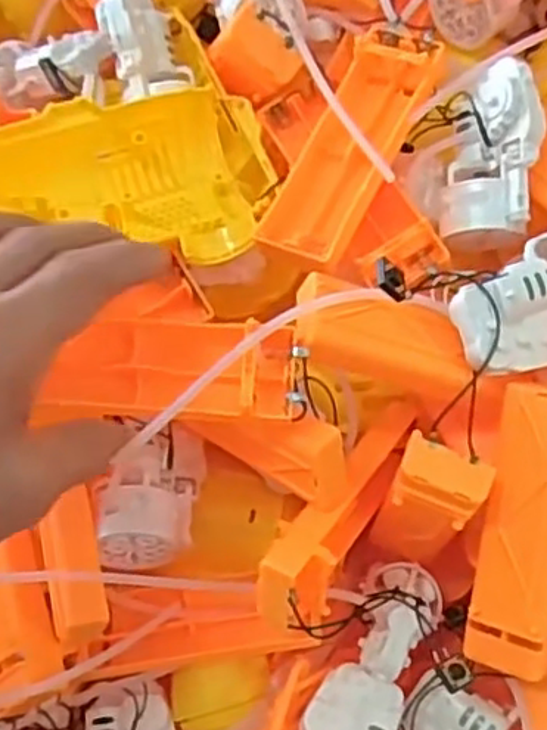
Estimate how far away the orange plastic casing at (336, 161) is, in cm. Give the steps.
Opposite edges: (409, 39), (295, 256)
Actual size ≈ 9.8 cm
Apparent size = √((409 - 295)² + (256 - 39)²) = 245 px
Focal length ≈ 860 px
Depth = focal length × actual size / apparent size = 860 × 9.8 / 245 = 34.4 cm
